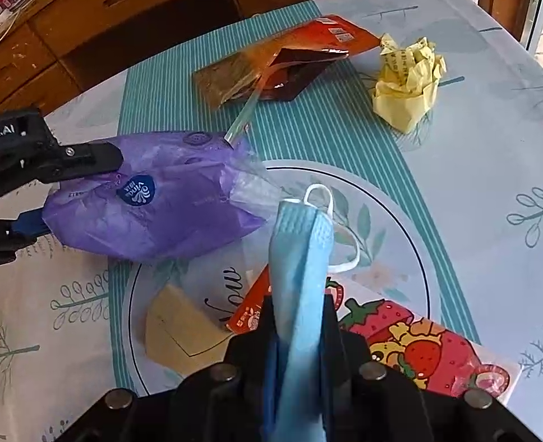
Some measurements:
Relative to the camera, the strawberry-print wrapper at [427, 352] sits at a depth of 130 mm.
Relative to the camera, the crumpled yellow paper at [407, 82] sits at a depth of 195 mm.
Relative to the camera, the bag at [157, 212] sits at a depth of 162 mm.
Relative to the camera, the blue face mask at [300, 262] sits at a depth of 104 mm.
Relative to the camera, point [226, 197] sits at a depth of 160 mm.
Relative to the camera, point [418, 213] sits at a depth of 198 mm.
